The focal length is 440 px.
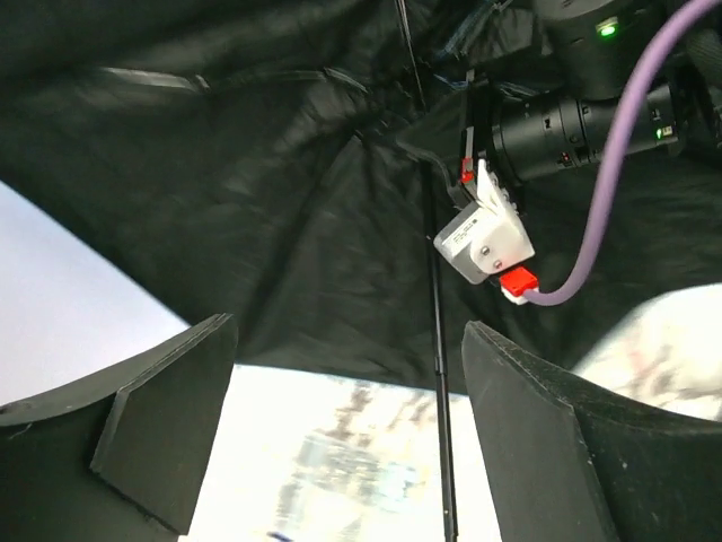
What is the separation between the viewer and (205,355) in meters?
0.124

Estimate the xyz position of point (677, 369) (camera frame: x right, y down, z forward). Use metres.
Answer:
(0.396, 0.118, 0.552)

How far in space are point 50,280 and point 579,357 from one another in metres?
0.713

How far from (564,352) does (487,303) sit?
4.82 inches

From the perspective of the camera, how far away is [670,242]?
59.9cm

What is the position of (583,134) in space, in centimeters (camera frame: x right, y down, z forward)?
(14.1, -9.1, 28.2)

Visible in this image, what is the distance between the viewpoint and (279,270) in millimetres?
642

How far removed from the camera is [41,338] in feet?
1.941

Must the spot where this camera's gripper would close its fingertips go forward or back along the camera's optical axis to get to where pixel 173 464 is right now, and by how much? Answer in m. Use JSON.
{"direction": "back", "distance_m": 0.045}

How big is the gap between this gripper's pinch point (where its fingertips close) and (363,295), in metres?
0.502

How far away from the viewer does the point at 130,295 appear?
669mm

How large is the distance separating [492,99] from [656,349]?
1.443ft

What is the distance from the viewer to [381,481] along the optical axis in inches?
23.86

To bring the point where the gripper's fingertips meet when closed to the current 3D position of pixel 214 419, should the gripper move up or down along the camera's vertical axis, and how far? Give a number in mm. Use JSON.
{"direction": "down", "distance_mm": 24}

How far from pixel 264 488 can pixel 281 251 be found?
14.01 inches

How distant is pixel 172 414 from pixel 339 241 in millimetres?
535

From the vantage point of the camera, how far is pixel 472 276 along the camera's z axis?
0.969 feet

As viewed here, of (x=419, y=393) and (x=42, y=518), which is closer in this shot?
(x=42, y=518)

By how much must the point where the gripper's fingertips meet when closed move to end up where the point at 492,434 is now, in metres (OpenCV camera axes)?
(0.040, 0.023, -0.033)

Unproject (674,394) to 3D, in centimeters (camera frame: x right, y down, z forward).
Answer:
(38.4, 14.6, 54.0)

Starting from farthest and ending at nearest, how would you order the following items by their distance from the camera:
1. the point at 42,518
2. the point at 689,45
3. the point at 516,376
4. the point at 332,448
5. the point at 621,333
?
the point at 332,448
the point at 621,333
the point at 689,45
the point at 516,376
the point at 42,518

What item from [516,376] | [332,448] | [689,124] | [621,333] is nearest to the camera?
[516,376]

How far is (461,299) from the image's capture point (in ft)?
2.060

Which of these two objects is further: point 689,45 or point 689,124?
point 689,124

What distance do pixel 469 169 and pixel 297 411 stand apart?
1.721 ft

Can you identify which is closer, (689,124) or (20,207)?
(689,124)

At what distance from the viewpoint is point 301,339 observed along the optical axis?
678 millimetres
